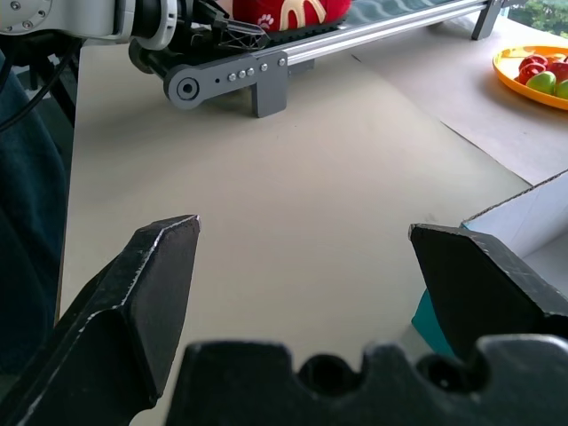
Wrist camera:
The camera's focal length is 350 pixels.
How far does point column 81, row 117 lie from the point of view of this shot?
~15.5 inches
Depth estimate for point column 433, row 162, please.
~13.4 inches
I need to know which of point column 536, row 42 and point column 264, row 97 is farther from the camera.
point column 536, row 42
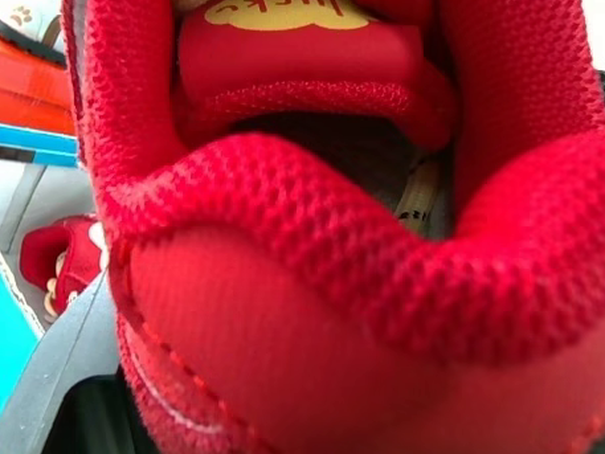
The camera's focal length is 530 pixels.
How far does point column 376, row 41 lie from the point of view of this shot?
~2.5 inches
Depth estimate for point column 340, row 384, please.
~2.1 inches
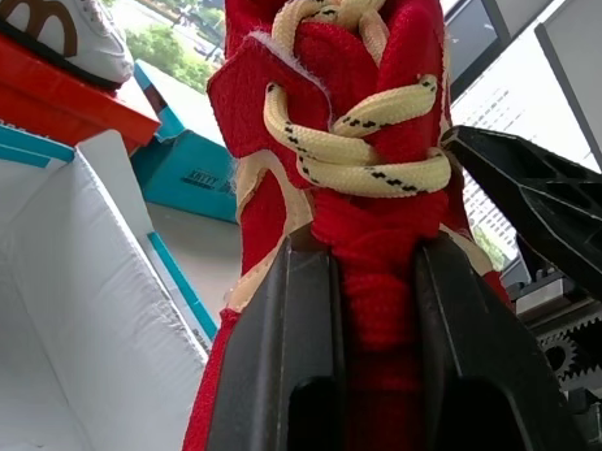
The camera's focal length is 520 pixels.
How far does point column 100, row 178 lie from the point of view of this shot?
~11.7 inches
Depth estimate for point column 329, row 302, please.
~2.7 inches
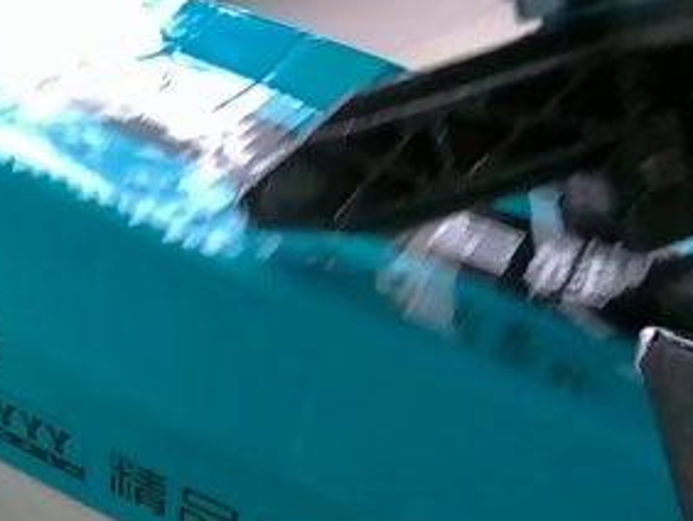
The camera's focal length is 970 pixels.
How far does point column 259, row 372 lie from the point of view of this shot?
~6.8 inches
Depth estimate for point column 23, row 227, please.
~6.8 inches
